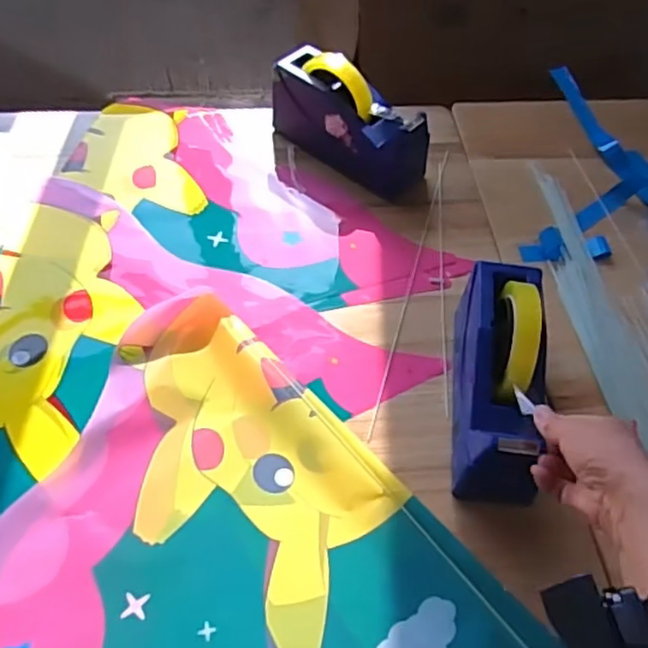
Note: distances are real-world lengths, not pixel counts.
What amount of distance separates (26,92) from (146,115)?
941 millimetres

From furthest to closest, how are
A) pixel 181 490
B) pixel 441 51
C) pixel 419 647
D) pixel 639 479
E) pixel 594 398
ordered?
pixel 441 51, pixel 594 398, pixel 181 490, pixel 419 647, pixel 639 479

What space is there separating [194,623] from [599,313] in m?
0.50

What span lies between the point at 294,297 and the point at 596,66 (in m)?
1.02

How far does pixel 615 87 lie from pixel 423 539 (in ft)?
3.89

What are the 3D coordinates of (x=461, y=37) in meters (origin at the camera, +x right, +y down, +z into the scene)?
(0.229, -0.476, 1.065)

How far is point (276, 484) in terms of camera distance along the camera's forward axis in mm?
586

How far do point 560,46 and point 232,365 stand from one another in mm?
1055

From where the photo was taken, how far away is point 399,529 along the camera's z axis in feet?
1.83

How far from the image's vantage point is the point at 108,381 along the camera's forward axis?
0.63 meters

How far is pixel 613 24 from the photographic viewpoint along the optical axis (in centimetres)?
128.3

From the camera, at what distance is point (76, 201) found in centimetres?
76.9

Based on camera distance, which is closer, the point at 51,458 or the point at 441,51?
the point at 51,458

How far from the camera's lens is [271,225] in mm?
768

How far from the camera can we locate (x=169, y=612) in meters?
0.53

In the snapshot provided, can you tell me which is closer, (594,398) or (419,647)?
(419,647)

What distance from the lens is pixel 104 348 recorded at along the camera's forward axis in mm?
664

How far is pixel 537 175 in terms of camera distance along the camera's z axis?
0.82 meters

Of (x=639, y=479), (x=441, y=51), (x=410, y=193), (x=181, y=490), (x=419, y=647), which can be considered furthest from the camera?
(x=441, y=51)

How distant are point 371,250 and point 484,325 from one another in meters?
0.21

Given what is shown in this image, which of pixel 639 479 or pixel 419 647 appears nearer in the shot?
pixel 639 479

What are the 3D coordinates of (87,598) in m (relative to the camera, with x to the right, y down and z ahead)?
(-0.182, 0.212, 0.529)

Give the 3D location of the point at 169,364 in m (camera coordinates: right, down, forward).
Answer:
(-0.148, 0.038, 0.644)
